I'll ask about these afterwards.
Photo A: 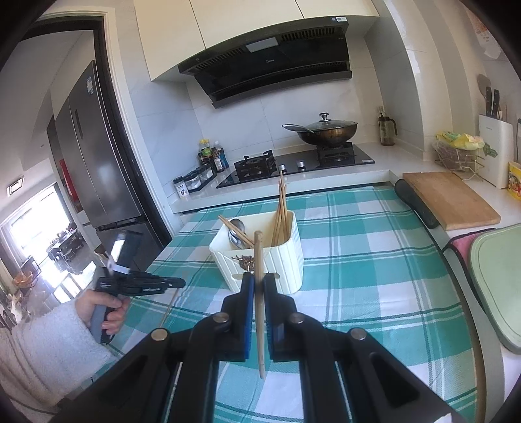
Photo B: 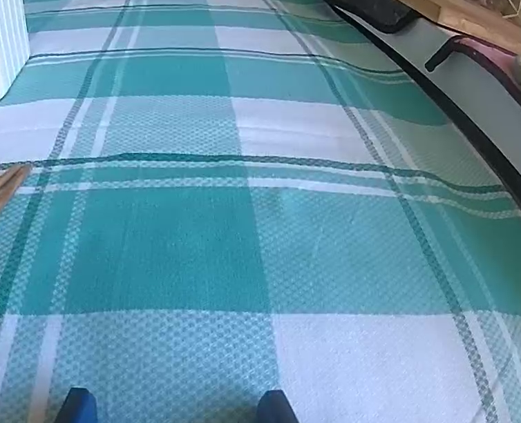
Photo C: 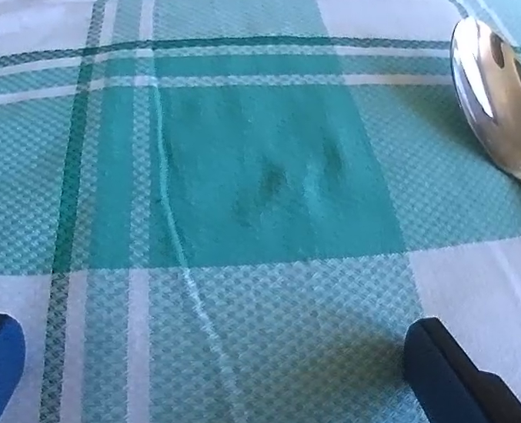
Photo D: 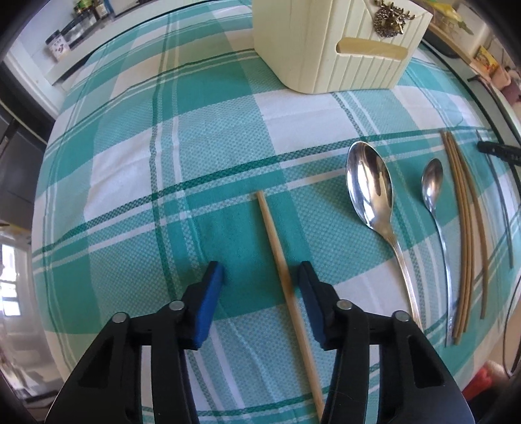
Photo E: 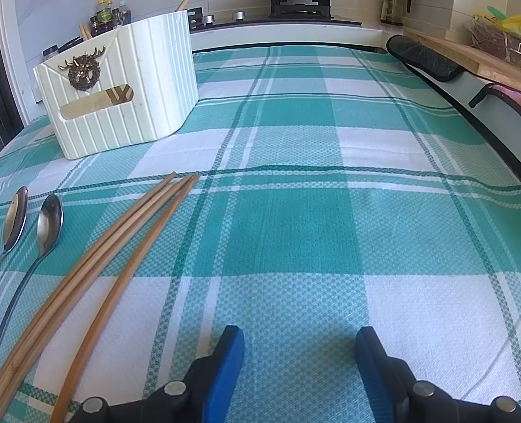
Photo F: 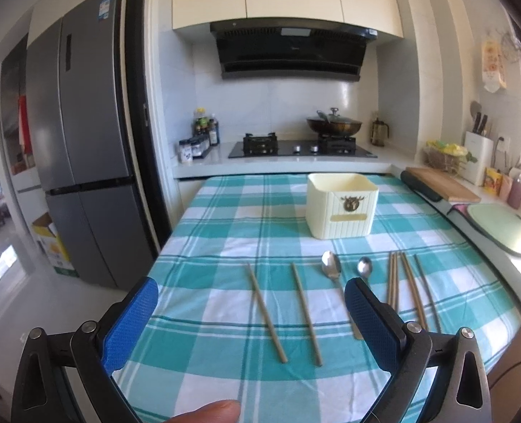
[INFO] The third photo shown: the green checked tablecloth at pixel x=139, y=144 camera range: 6 inches
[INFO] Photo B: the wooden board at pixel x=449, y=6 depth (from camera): 13 inches
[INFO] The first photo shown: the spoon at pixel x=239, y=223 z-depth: 18 inches
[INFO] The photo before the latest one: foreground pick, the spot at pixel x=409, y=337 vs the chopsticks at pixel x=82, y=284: the spot at pixel x=409, y=337
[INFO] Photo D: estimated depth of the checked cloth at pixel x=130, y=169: 6 inches
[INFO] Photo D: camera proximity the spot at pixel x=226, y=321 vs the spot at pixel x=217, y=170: the spot at pixel x=226, y=321
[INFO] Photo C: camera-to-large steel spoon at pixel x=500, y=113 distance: 6 inches
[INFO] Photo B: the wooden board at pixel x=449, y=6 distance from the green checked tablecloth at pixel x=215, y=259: 13 inches
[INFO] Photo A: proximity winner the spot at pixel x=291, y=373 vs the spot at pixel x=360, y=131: the spot at pixel x=291, y=373
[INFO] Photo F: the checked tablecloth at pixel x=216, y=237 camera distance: 22 inches
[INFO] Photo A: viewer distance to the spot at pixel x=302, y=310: 13 inches
